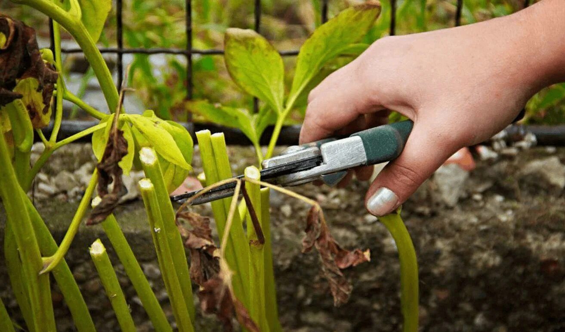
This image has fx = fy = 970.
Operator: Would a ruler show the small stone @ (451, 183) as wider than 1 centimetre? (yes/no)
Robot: Yes.
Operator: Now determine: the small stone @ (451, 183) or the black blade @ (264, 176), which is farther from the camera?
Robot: The small stone.
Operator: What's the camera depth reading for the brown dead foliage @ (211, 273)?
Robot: 48.7 centimetres.
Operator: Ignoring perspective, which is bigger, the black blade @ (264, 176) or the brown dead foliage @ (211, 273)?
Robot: The black blade.
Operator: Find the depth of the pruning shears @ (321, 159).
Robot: 54.1 centimetres.
